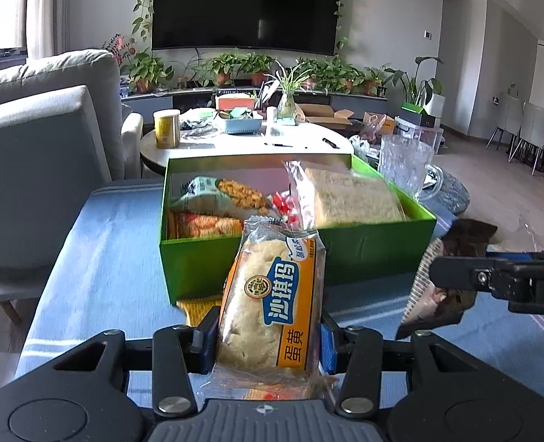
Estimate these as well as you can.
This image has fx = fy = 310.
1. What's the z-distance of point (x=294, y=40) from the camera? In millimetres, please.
~2395 millimetres
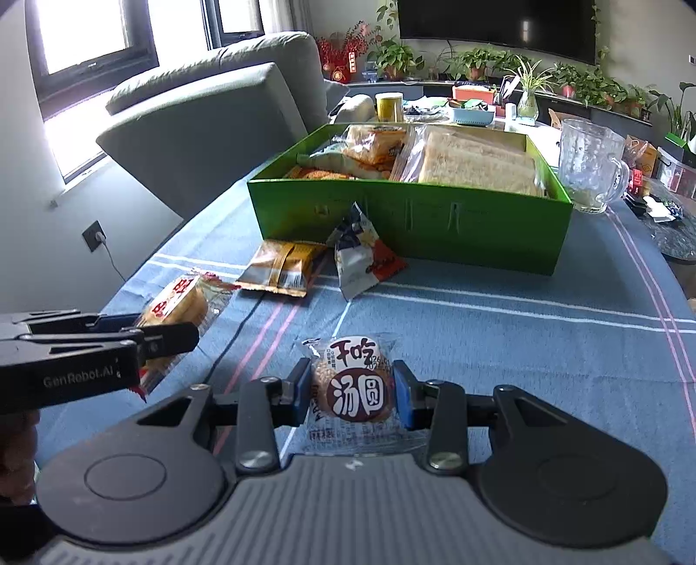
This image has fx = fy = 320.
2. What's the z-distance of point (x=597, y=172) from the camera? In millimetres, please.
~265 millimetres
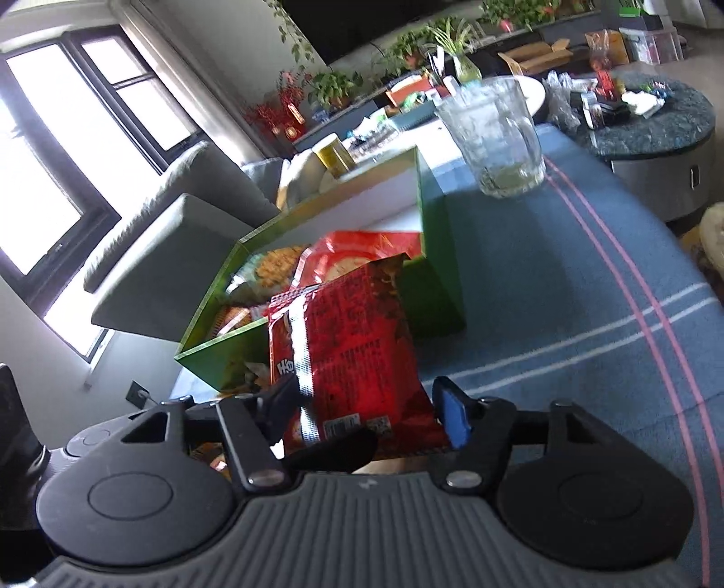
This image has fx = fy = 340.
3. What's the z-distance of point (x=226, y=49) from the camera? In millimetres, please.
~1863 millimetres
